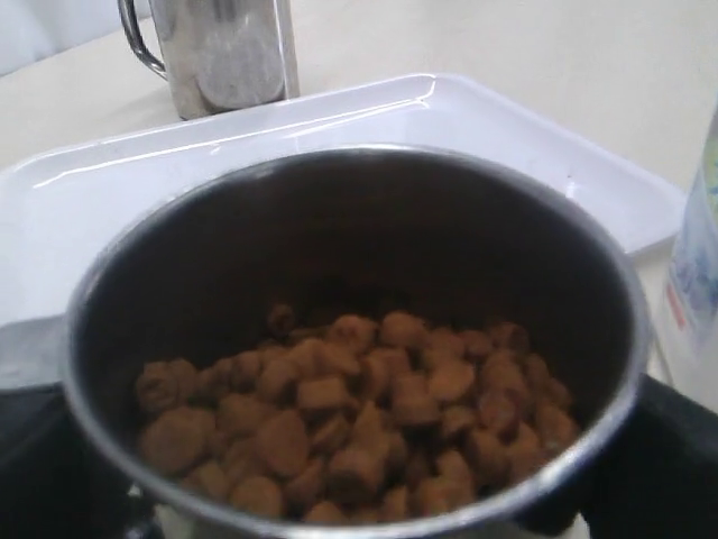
| camera range to the surface at [219, 30] (mm) | 294 |
| the mug at pixel [359, 225] depth value (mm) | 124 |
| depth to the surface at [690, 281] (mm) | 143 |
| camera distance the surface at [627, 182] minus the surface at [259, 277] (mm) | 114 |
